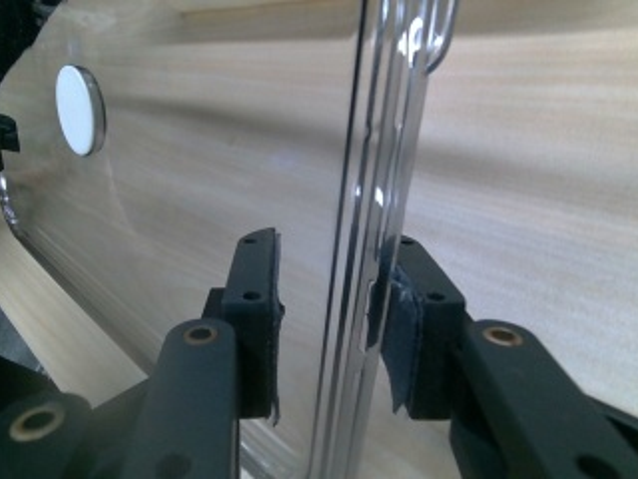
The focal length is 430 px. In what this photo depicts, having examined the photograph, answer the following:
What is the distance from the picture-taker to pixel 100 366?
0.206 m

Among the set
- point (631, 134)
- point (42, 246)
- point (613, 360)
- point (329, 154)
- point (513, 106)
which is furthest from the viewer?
point (42, 246)

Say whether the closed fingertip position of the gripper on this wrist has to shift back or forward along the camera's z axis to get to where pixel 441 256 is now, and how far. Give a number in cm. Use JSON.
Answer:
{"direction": "forward", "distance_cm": 3.2}

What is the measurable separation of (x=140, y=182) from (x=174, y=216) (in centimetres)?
4.4

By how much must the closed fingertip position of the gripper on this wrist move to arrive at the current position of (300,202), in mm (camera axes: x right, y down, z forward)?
(-9, -22, 71)

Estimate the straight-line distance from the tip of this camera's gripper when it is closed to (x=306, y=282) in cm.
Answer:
5.8

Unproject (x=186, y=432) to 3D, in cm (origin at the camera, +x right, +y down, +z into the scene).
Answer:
(-1.6, 2.3, 5.0)

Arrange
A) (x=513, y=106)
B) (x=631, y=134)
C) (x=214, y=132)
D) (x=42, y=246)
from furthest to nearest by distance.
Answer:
(x=42, y=246), (x=214, y=132), (x=513, y=106), (x=631, y=134)

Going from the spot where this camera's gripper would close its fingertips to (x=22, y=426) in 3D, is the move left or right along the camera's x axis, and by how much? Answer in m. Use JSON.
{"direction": "left", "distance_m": 0.039}

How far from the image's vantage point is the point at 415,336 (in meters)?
0.077

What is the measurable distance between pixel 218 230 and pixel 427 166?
3.95 inches

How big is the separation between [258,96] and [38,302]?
182mm

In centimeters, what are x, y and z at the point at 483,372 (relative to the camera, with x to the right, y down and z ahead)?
(2.3, 1.9, 6.4)

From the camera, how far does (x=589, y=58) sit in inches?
5.89

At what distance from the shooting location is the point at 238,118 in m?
0.225

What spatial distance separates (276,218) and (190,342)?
12.4 cm

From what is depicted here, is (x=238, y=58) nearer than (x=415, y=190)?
No

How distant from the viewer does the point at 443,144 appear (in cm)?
16.2

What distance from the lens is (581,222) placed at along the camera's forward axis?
0.426 feet

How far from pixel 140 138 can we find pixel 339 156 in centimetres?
14.7

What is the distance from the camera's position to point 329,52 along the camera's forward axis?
21.1cm

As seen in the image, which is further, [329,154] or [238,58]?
[238,58]

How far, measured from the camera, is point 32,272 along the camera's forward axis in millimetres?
270

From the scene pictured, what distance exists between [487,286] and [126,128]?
23.8 centimetres

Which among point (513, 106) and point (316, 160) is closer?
point (513, 106)

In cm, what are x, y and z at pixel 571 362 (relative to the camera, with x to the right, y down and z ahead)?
(6.5, 3.2, 11.7)

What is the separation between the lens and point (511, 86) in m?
0.159
